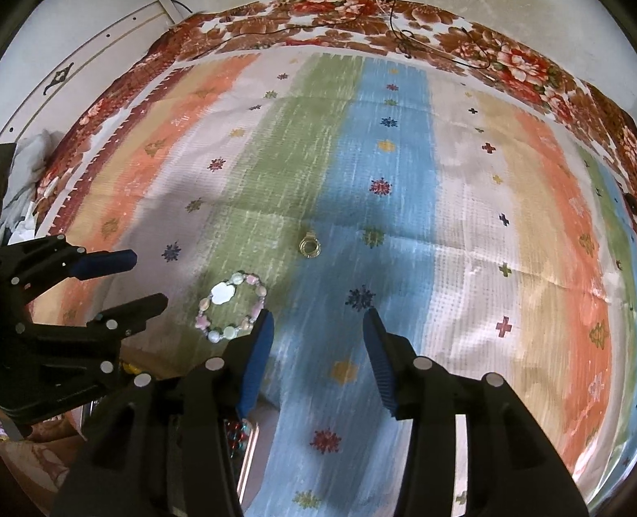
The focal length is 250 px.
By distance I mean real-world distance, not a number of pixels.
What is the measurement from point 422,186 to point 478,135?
162mm

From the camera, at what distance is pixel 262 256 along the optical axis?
0.224 metres

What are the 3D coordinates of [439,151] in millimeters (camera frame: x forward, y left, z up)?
(263, -149, 132)

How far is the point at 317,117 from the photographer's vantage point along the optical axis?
0.975 feet

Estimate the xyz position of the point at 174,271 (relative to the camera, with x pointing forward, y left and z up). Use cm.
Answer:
(21.9, 14.2, -1.4)

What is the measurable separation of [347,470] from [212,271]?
0.684 ft

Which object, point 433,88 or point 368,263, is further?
point 433,88

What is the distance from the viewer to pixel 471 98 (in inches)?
12.81

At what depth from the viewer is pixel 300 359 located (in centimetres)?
18.6

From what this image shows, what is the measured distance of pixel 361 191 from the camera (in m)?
0.244

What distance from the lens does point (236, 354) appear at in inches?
3.36

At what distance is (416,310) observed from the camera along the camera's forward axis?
0.194 metres

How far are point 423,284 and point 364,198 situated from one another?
101 millimetres

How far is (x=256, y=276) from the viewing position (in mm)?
214

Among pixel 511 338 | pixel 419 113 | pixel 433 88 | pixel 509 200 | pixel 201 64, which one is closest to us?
pixel 511 338

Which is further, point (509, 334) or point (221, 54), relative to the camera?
point (221, 54)

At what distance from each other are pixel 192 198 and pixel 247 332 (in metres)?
0.165
